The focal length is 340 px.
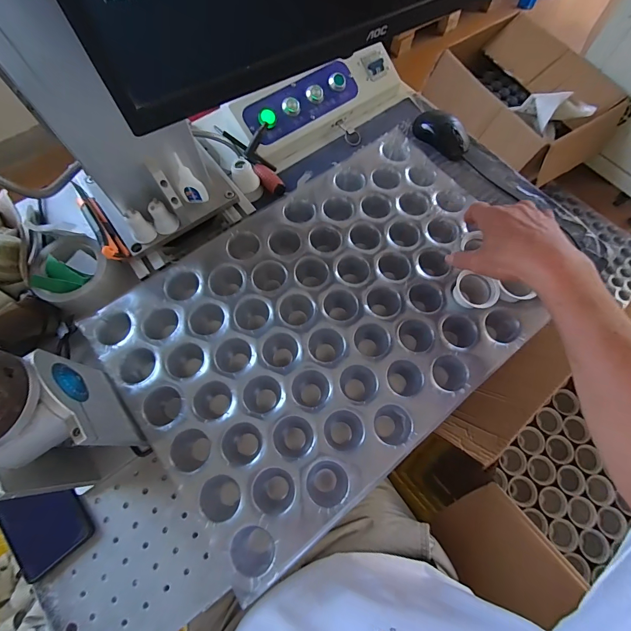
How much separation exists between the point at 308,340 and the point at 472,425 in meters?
0.350

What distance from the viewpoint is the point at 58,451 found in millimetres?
375

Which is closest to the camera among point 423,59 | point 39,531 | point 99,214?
point 39,531

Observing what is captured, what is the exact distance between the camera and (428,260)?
491mm

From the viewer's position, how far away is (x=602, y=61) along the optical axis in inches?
52.89

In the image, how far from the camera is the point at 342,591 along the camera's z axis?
13.40 inches

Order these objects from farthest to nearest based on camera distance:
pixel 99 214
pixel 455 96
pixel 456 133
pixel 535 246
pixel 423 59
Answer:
pixel 423 59 > pixel 455 96 > pixel 456 133 > pixel 99 214 > pixel 535 246

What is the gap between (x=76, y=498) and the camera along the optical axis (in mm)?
399

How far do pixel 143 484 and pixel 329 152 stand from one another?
581 millimetres

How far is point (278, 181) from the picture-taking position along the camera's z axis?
55.9cm

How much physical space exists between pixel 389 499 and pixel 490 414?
0.220 metres

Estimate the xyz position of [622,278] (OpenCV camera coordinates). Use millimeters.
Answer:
(1241, -149, 1386)

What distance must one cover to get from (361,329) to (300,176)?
1.015 feet

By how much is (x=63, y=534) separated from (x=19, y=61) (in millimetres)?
473

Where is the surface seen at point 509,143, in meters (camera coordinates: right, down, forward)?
(0.733, -0.651, 1.296)

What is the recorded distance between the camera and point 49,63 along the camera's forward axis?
0.304 metres

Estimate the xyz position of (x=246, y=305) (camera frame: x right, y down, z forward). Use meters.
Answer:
(-0.091, -0.014, 0.453)

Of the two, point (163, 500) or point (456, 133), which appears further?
point (456, 133)

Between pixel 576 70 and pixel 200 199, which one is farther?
pixel 576 70

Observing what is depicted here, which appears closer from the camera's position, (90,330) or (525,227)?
(525,227)

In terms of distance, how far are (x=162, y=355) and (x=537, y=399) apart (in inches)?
21.74

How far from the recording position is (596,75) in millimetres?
1354

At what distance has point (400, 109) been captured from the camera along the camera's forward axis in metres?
0.660
